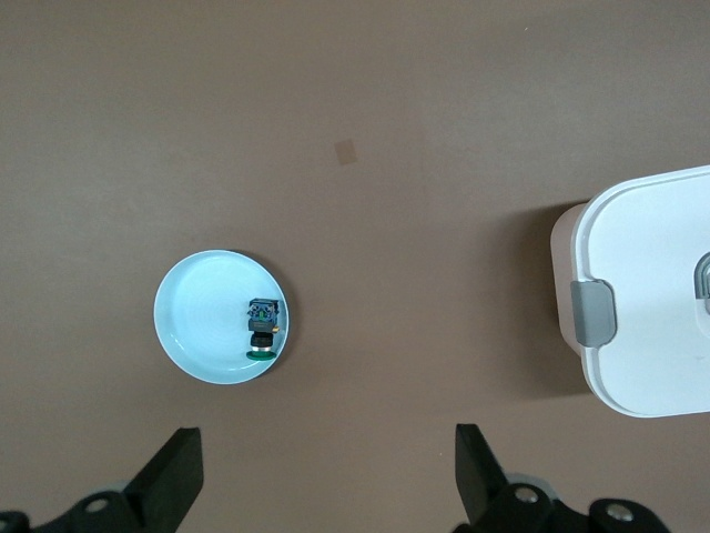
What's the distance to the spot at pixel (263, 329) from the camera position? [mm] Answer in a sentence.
It's 563 mm away.
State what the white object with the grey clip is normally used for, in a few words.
Storing things
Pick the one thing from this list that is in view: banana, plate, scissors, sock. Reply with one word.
Plate
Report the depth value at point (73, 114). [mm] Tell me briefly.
Looks like 569 mm.
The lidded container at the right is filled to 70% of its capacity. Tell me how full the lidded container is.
The lidded container is 70% full.
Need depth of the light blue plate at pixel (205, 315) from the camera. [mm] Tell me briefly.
Depth: 593 mm.
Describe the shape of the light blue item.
Round and flat
